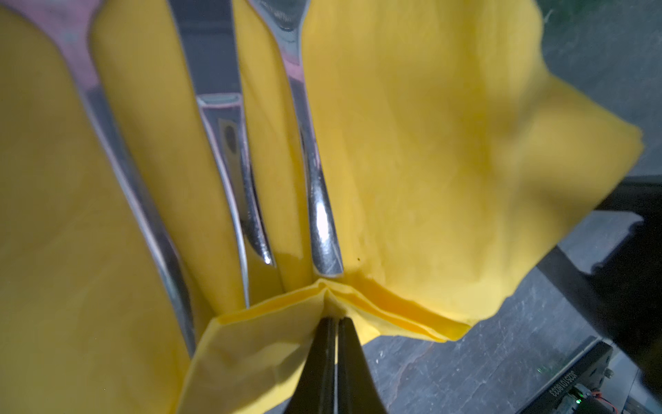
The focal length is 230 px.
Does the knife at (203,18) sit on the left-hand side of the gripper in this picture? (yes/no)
Yes

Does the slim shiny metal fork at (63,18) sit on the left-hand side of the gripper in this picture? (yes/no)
Yes

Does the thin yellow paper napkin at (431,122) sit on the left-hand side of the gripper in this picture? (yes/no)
No

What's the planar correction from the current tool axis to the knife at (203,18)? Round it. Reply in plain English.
The sideways and vertical offset from the gripper's axis to the knife at (203,18) is 3 centimeters to the left and 10 centimeters up.

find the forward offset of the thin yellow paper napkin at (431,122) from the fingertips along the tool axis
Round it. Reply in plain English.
For the fingertips to be even with the thin yellow paper napkin at (431,122), the arm must advance 3 centimeters.

